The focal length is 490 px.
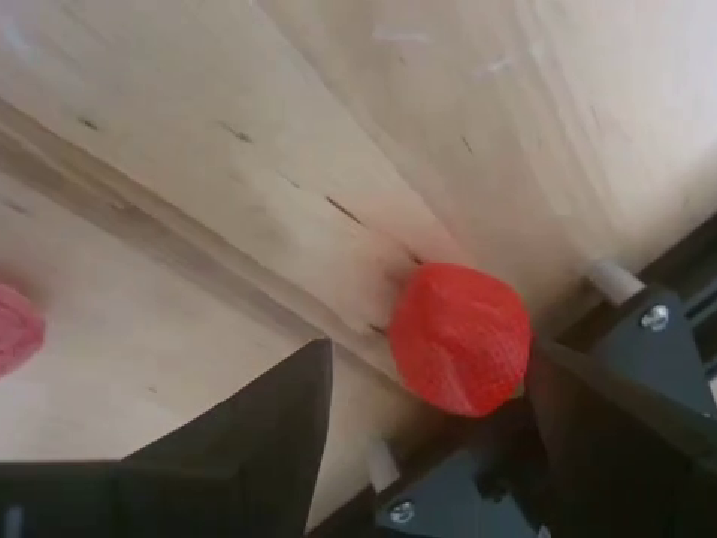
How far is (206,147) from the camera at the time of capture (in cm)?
10.5

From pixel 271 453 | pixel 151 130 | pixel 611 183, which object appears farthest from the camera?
pixel 611 183

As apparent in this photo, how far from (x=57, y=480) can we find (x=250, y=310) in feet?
0.321

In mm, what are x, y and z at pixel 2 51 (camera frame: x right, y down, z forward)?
(-60, -36, 85)

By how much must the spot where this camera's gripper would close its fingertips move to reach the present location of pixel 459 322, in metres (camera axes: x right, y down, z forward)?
(0.006, -0.006, 0.008)

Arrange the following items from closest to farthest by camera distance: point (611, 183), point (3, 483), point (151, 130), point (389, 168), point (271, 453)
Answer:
point (3, 483) → point (271, 453) → point (151, 130) → point (389, 168) → point (611, 183)

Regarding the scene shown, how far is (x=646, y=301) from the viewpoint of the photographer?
15.2 centimetres

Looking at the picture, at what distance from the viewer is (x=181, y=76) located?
0.096 meters

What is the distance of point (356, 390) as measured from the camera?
16.6cm

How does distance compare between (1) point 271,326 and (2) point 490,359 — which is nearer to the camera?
(2) point 490,359

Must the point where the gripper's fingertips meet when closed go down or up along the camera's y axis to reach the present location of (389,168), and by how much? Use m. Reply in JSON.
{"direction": "up", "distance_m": 0.044}

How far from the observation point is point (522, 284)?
0.536 ft

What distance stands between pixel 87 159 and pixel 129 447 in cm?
9.0

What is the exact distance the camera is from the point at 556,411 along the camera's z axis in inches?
3.53

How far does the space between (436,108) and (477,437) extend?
10.6cm

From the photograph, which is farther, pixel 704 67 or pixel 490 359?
pixel 704 67

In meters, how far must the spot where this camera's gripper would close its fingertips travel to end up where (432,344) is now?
0.009

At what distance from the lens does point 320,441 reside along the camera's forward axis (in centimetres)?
9.3

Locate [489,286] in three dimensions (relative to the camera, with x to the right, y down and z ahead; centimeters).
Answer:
(3.4, 0.4, 12.4)

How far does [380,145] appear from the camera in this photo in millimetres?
117

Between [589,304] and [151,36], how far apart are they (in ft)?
0.545

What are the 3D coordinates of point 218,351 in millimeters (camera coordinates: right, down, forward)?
(-38, 23, 138)

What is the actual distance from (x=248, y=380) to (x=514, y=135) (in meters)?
0.104

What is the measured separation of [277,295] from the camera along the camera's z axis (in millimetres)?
133

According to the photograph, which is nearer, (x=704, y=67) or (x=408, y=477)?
(x=704, y=67)

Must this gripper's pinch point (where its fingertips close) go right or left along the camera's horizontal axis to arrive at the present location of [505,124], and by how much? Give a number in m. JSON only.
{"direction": "right", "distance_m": 0.020}

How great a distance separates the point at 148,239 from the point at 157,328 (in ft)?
0.086
